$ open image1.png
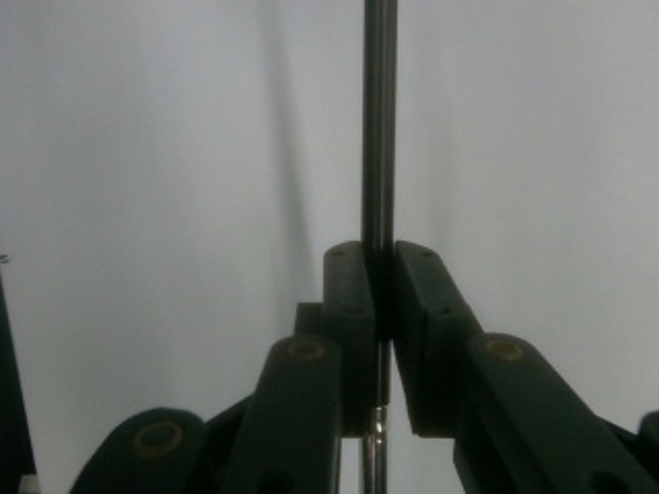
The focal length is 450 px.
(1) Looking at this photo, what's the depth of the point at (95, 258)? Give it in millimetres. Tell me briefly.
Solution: Looks like 148mm.
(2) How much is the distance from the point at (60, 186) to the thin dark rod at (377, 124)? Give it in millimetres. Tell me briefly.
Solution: Just about 114mm.
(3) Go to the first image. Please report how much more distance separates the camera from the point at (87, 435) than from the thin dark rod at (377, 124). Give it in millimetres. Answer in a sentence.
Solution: The point at (87, 435) is 60mm farther back.
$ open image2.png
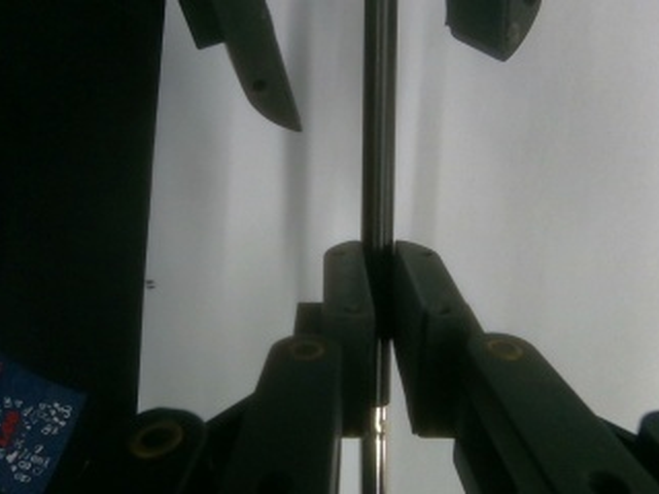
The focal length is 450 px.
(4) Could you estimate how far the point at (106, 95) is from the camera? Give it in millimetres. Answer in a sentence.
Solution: Its depth is about 170mm.
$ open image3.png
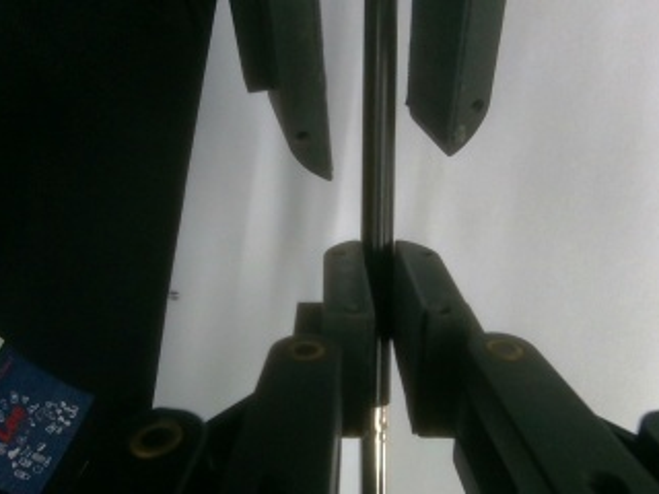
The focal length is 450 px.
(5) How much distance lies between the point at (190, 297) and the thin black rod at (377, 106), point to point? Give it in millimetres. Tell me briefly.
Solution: Approximately 91mm.
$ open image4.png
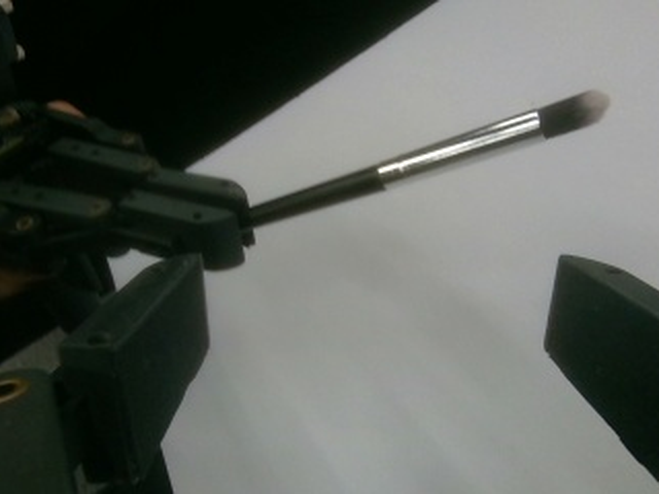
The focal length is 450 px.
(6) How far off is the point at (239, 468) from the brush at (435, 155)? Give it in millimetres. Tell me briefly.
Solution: Around 182mm, point to point.
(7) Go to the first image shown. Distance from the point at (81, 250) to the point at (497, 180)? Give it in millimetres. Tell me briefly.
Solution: Close to 149mm.
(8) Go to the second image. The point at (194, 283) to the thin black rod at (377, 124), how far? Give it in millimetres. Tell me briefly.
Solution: Estimated: 89mm.
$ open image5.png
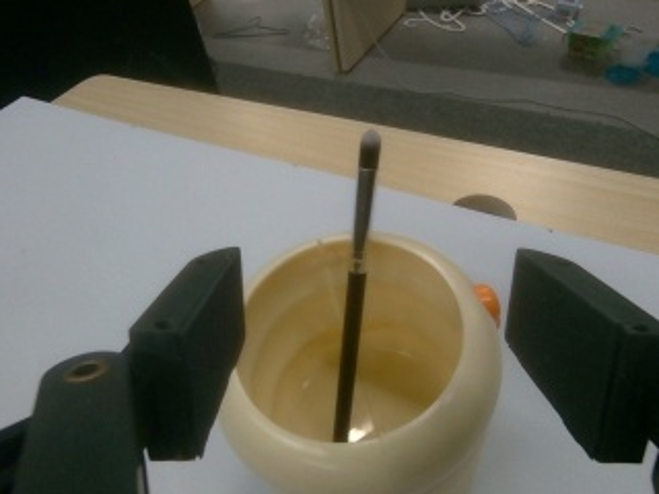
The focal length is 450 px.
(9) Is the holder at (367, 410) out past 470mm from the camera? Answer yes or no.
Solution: no
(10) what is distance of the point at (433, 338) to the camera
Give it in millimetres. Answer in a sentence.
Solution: It's roughly 201mm from the lens.
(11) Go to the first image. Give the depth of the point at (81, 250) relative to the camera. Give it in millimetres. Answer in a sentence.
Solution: The depth is 147mm.
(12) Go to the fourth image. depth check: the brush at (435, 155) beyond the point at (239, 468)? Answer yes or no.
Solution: no
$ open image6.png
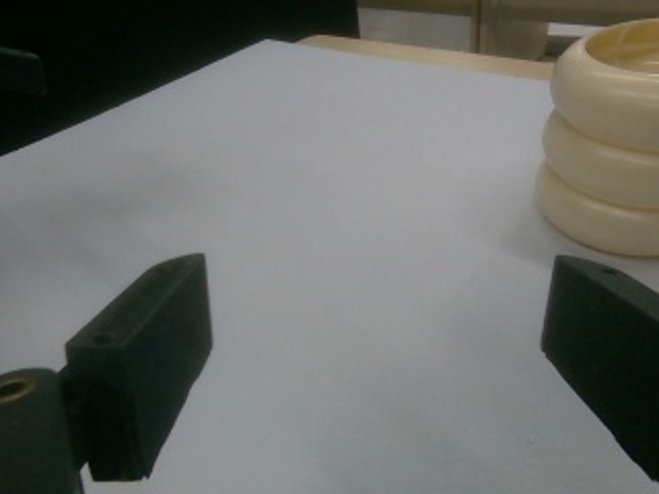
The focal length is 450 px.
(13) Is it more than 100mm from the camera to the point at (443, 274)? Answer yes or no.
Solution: yes
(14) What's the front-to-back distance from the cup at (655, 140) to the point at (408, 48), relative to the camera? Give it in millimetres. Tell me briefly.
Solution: 419mm.
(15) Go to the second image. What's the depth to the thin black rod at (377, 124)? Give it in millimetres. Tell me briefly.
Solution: About 88mm.
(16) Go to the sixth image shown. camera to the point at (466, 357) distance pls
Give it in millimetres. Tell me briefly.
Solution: 214mm or so.
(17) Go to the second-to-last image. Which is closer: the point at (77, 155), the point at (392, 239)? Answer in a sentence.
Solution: The point at (392, 239) is closer to the camera.
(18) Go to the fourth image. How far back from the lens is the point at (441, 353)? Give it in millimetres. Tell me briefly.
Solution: Estimated at 221mm.
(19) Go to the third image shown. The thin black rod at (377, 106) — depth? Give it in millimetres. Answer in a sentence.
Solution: Its depth is about 87mm.
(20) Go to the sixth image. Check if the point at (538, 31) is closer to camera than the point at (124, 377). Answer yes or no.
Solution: no
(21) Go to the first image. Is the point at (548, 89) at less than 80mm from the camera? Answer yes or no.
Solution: no
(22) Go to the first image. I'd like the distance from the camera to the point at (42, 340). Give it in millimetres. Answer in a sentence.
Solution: I'd estimate 146mm.
